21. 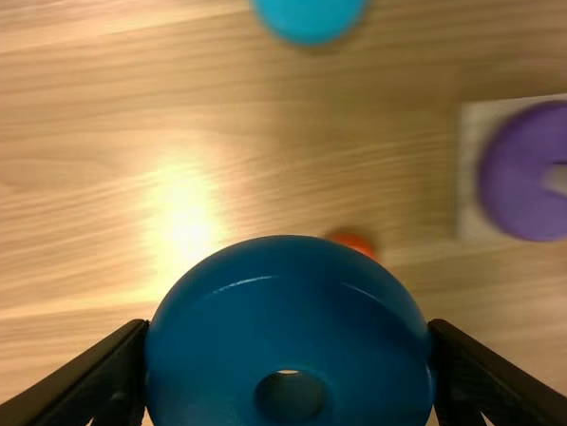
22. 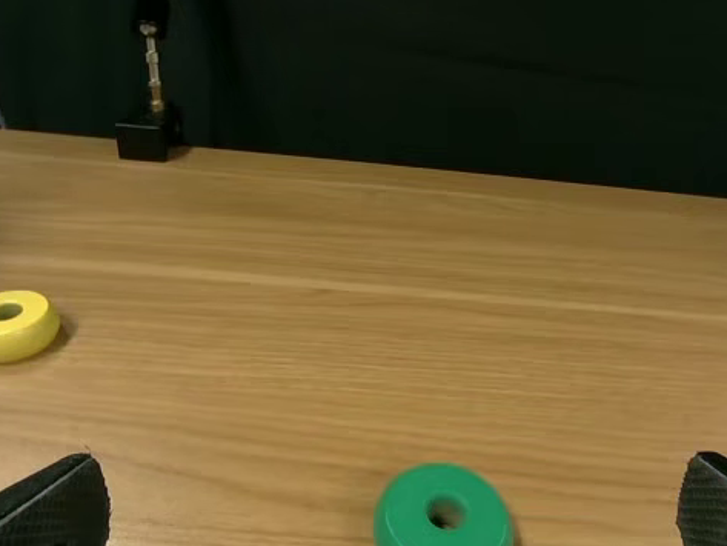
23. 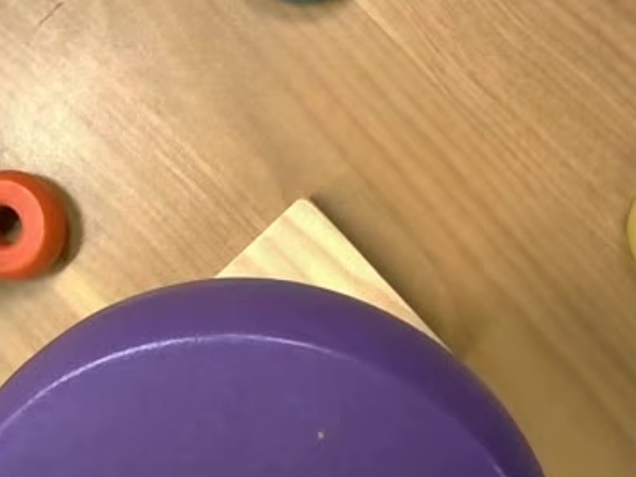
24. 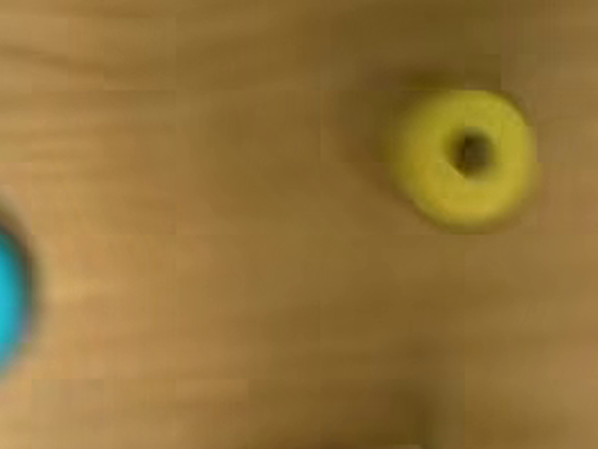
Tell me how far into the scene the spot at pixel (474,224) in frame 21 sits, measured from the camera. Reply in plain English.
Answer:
Along the camera's viewing axis, the spot at pixel (474,224) in frame 21 is 22.2 cm out.
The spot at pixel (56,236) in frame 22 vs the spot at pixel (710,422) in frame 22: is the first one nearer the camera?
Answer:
No
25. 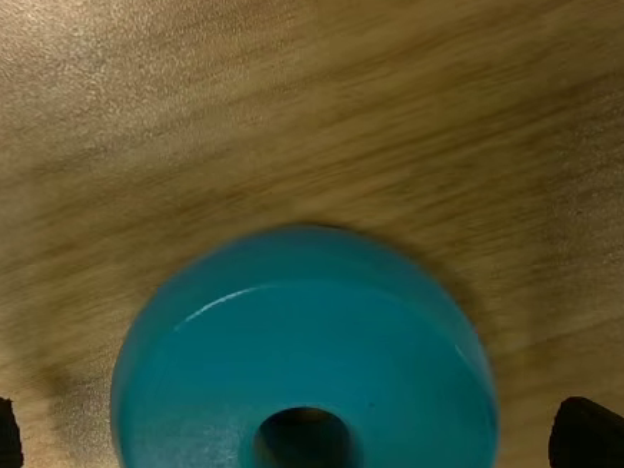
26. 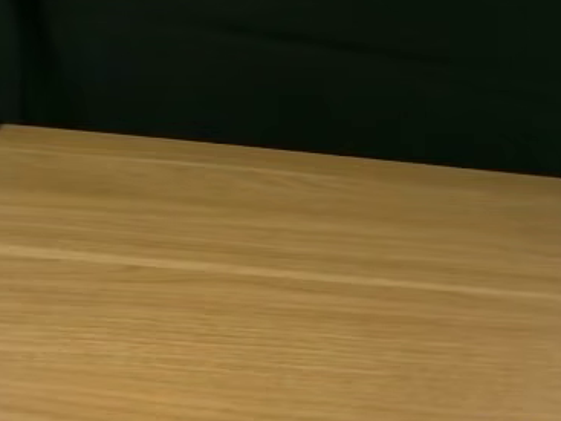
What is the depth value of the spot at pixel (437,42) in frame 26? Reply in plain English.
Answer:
The spot at pixel (437,42) in frame 26 is at a depth of 67.2 cm.
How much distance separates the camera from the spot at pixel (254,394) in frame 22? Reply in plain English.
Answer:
In camera coordinates, the spot at pixel (254,394) in frame 22 has a depth of 32.4 cm.
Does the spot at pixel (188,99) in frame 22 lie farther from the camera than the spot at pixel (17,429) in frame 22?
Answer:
Yes
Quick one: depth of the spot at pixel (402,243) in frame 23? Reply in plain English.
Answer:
The picture puts the spot at pixel (402,243) in frame 23 at a depth of 28.6 cm.
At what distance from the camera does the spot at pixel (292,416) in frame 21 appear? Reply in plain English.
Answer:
As far as I can tell, the spot at pixel (292,416) in frame 21 is 8.4 cm from the camera.
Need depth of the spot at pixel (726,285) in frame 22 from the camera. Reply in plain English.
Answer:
The depth at the spot at pixel (726,285) in frame 22 is 45.5 cm.
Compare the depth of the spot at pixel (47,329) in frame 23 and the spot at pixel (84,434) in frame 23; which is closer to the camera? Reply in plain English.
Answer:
Depth-wise, of the spot at pixel (47,329) in frame 23 and the spot at pixel (84,434) in frame 23, the nearer is the spot at pixel (84,434) in frame 23.
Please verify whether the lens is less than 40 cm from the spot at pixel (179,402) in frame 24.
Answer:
Yes
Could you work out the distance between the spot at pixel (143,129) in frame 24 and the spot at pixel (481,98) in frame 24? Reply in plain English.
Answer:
The vector from the spot at pixel (143,129) in frame 24 to the spot at pixel (481,98) in frame 24 has a length of 11.7 cm.
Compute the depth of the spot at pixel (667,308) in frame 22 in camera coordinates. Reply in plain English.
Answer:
Relative to the camera, the spot at pixel (667,308) in frame 22 sits at a depth of 42.3 cm.
